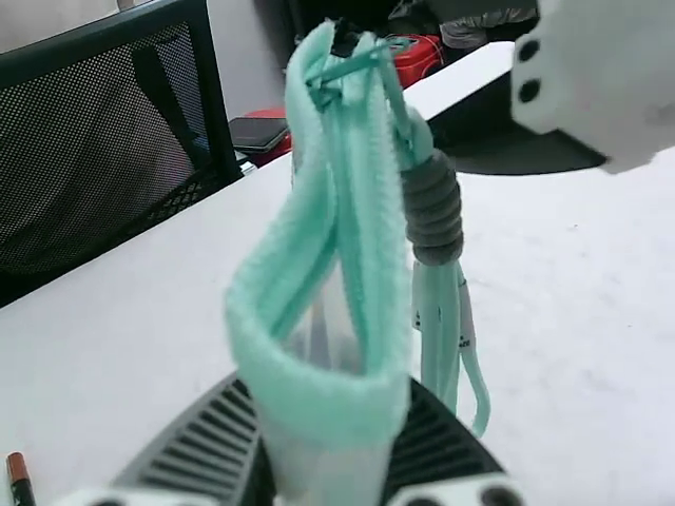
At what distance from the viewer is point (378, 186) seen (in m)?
0.10

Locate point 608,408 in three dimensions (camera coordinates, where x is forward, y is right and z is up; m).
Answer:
(0.253, 0.143, -0.082)

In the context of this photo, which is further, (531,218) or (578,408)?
(531,218)

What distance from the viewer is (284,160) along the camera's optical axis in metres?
0.57

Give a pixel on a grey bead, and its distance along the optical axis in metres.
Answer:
(432,206), 0.123 metres

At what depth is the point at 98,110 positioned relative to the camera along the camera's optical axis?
23.32 inches

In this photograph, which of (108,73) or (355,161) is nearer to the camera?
(355,161)

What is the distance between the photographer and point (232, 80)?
215.3 cm

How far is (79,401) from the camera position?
341mm

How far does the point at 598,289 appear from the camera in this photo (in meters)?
0.32

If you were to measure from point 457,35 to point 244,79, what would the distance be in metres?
0.99

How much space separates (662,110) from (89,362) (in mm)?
394

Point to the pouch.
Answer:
[332,264]

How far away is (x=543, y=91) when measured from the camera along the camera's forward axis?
0.329 ft

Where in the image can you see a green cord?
[455,334]

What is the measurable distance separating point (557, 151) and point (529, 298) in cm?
23.7

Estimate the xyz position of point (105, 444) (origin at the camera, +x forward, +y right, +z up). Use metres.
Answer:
(0.306, -0.149, -0.122)

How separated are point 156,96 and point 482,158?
61.8 cm

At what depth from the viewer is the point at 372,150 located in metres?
0.10

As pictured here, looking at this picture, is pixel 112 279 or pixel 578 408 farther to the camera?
pixel 112 279
